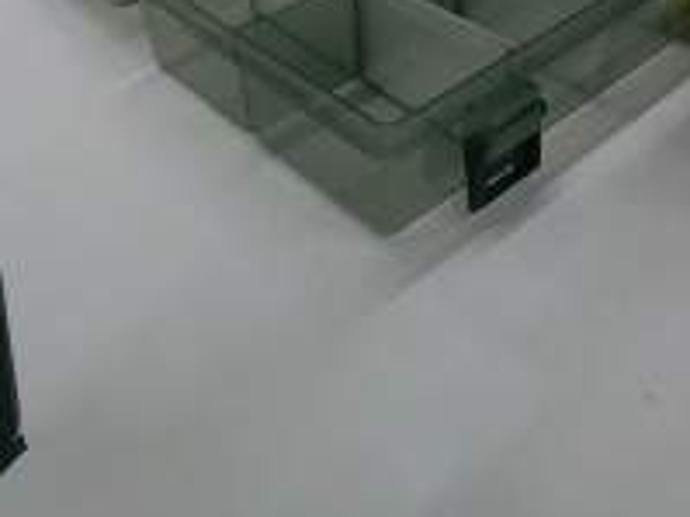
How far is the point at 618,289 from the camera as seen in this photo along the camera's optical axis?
0.203 metres

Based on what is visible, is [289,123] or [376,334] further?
[289,123]

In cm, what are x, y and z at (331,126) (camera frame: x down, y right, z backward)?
(-3.4, -0.4, -19.3)

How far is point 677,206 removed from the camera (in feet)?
0.730

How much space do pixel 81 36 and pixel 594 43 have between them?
0.642 feet

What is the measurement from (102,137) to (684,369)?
0.628 feet

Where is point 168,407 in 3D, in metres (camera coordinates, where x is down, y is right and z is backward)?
(0.036, -0.043, -0.184)

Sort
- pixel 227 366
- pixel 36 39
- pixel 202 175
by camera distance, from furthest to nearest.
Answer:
1. pixel 36 39
2. pixel 202 175
3. pixel 227 366

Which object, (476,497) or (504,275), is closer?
(476,497)

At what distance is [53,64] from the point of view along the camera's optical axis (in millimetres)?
284

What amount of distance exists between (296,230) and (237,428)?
2.57 inches

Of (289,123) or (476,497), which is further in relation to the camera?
(289,123)

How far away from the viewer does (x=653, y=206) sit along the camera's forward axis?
8.78 inches

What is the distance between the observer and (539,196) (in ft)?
0.746

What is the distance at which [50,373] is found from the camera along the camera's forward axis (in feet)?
0.629

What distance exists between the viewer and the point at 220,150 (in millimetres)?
247

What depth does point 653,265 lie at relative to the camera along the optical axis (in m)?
0.208

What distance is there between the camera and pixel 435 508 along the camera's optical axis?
16.5 centimetres

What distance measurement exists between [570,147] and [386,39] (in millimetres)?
68

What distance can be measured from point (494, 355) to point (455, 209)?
0.052 metres

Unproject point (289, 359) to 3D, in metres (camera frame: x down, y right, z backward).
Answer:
(0.025, -0.014, -0.192)

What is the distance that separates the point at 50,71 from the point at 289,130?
11.4cm

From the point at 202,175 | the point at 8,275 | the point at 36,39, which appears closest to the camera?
the point at 8,275
